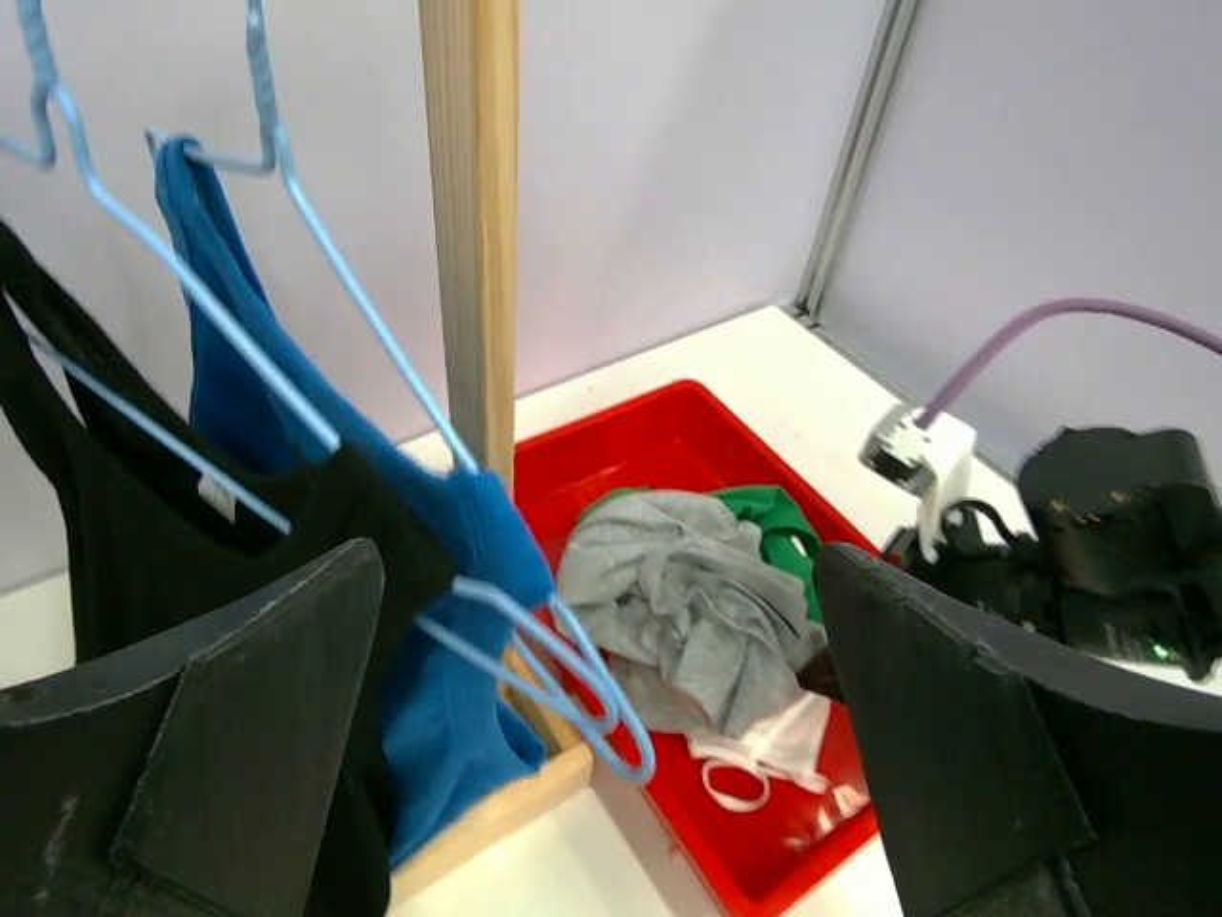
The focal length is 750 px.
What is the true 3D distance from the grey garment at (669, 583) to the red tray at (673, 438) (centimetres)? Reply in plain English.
Straight-line distance, the grey garment at (669, 583) to the red tray at (673, 438): 29.4cm.
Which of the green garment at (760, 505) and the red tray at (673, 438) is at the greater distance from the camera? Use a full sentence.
Comparing how far the green garment at (760, 505) and the red tray at (673, 438) are from the camera, the farther is the red tray.
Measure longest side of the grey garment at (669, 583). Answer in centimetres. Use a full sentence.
At its longest, the grey garment at (669, 583) measures roughly 19.8cm.
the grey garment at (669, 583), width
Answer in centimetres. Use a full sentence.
The estimated width of the grey garment at (669, 583) is 13.6cm.
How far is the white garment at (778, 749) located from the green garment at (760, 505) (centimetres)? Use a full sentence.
The straight-line distance between the white garment at (778, 749) and the green garment at (760, 505) is 20.0cm.
